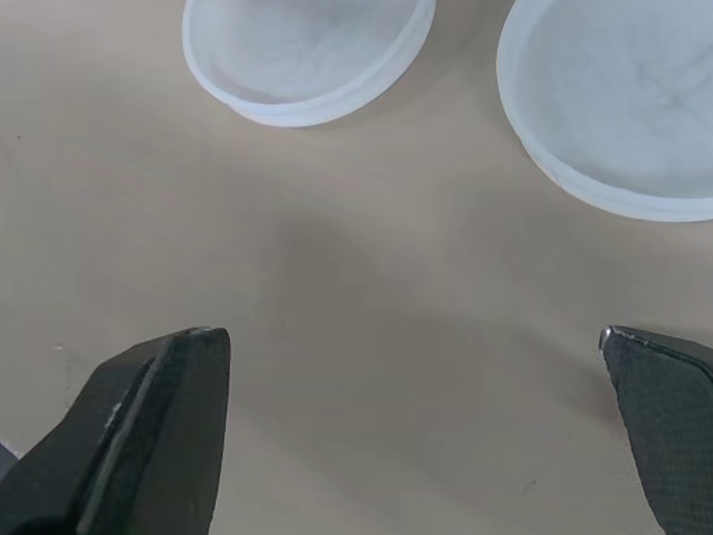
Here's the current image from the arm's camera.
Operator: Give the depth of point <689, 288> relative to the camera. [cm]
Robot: 10 cm
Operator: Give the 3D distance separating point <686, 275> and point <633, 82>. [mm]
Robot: 40 mm
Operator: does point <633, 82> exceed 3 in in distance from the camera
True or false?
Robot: true
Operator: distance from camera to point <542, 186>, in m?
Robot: 0.11 m
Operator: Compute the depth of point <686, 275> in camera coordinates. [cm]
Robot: 10 cm
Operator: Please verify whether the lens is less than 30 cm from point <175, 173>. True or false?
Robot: true
